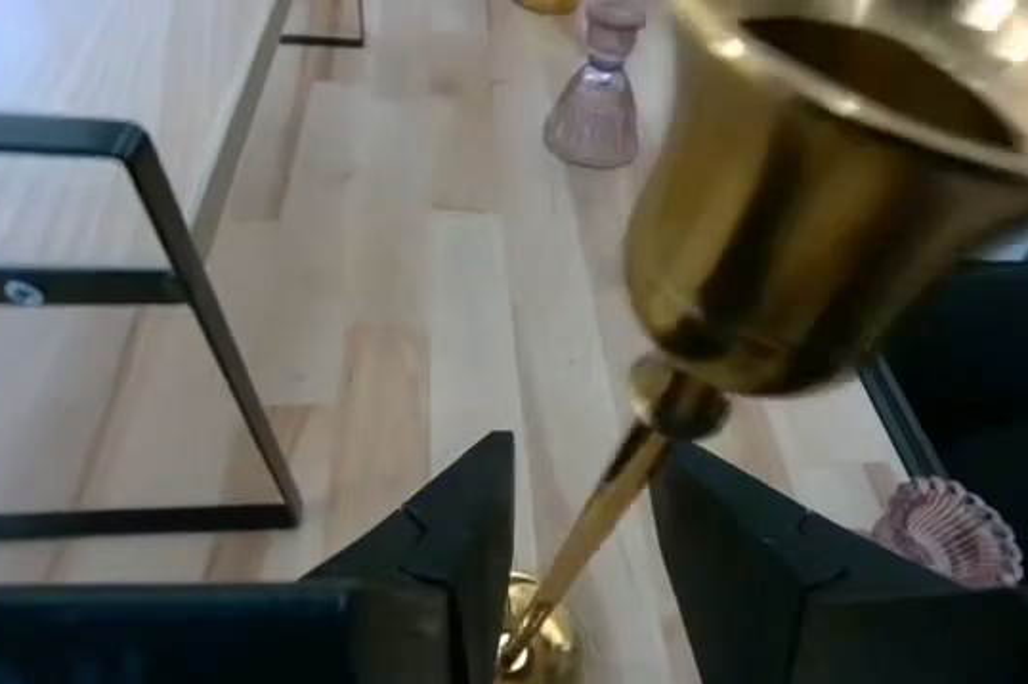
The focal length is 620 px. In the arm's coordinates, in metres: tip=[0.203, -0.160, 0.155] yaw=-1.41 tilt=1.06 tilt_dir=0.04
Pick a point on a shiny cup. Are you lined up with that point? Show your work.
Shiny cup: at (820, 182)
Spot straight below the gripper: (471, 670)
Offset right in the image ≈ -0.001 m
Offset up in the image ≈ -0.014 m (measured parallel to the ground, though from here the point appears above the landing spot)
Image right, in the arm's axes = (cos(yaw), sin(yaw)) = (cos(-1.41), sin(-1.41)) = (0.160, -0.987)
Image up, in the arm's axes = (-sin(yaw), cos(yaw)) = (0.987, 0.160)
Move = offset right × image right + offset up × image up = -0.001 × (0.160, -0.987) + (-0.014) × (0.987, 0.160) = (-0.014, -0.001) m
Target = tip + move = (0.203, -0.160) + (-0.014, -0.001) = (0.189, -0.161) m
Length of the move = √((-0.014)² + (-0.001)²) = 0.014 m
Lined up (within 0.02 m)? 0.014 < 0.02, so yes
